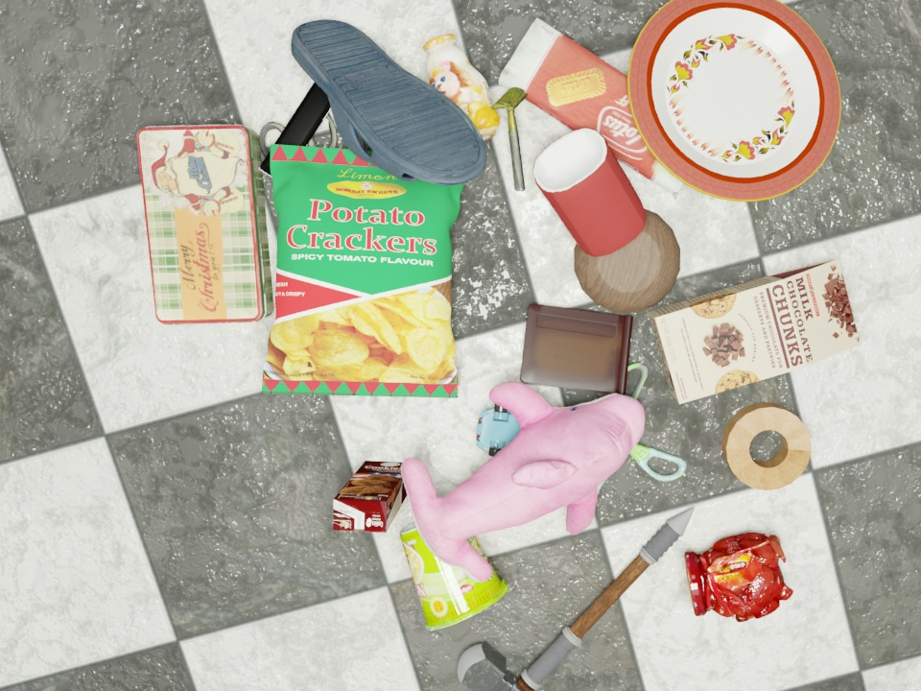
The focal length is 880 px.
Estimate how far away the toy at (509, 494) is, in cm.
88.7
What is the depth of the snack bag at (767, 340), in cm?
93.7
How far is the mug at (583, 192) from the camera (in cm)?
89.8
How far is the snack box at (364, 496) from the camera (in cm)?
91.6
